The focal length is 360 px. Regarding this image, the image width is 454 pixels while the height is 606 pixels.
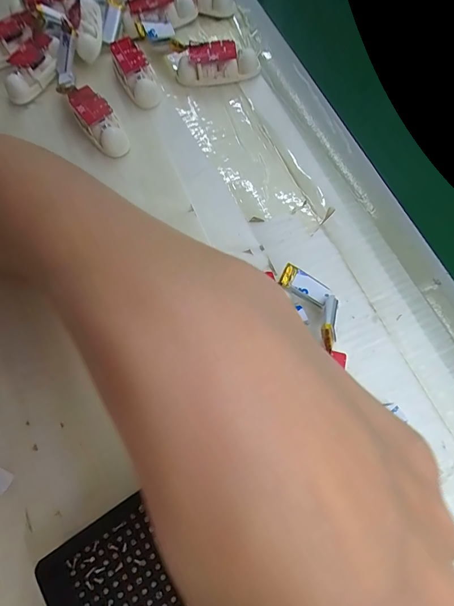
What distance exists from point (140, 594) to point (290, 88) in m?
0.33

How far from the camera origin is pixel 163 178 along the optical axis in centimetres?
24.8

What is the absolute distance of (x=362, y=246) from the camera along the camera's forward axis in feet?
0.74

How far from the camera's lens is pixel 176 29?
286 millimetres

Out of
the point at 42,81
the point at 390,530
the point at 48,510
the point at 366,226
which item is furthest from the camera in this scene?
the point at 42,81

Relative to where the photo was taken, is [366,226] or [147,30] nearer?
[366,226]

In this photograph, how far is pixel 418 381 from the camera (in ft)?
0.66

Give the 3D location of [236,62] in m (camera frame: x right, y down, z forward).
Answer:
(0.007, -0.180, 0.267)

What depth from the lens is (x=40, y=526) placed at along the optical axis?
178 mm

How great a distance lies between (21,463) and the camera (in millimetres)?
188

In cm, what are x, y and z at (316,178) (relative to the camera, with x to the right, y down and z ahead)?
(6.1, -8.6, 24.6)

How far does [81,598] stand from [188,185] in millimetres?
231

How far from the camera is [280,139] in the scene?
25.9cm

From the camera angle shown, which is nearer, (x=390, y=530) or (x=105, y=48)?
(x=390, y=530)

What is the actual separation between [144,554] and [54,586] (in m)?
0.04

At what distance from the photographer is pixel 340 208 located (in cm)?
23.7

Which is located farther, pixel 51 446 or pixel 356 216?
pixel 356 216

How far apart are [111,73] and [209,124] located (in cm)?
8.8

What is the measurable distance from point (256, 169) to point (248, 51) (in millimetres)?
101

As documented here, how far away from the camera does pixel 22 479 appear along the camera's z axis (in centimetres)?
18.5

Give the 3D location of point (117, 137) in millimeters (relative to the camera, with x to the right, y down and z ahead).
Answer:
(-77, -116, 251)

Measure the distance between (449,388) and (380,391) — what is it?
0.124 ft

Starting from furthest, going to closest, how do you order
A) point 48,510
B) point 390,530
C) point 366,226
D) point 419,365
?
point 366,226 → point 419,365 → point 48,510 → point 390,530
